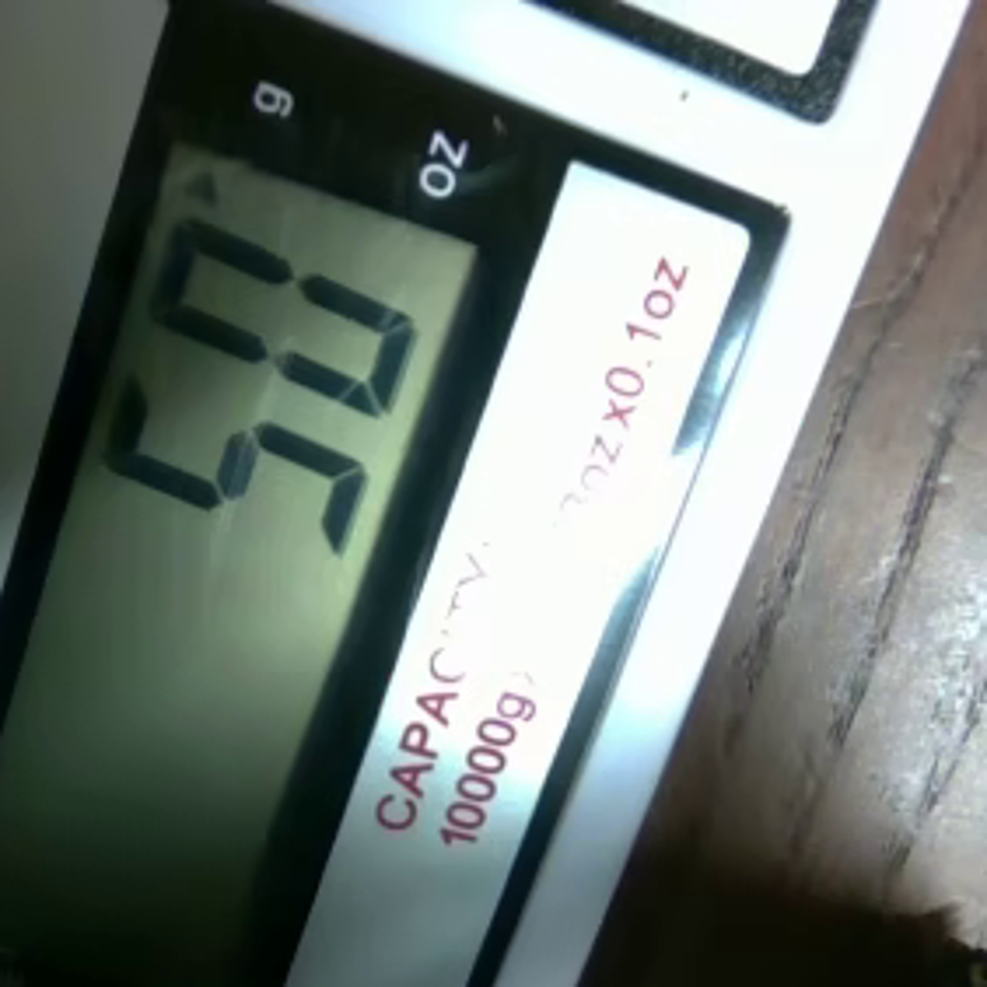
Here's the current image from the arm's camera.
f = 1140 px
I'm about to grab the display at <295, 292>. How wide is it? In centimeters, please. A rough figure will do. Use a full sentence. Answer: The physical width of the display at <295, 292> comes out to 2 cm.
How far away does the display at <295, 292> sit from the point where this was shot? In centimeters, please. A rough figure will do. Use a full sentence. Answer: In this image, the depth of the display at <295, 292> is roughly 7 cm.
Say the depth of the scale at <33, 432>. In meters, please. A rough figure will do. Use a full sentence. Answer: Measured from the camera, the scale at <33, 432> is 0.07 m away.
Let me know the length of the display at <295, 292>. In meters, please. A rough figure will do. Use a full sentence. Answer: Taking its longest dimension, the display at <295, 292> measures about 0.05 m.
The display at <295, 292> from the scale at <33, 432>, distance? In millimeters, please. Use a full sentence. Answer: As the crow flies, the display at <295, 292> to the scale at <33, 432> is 18 mm.
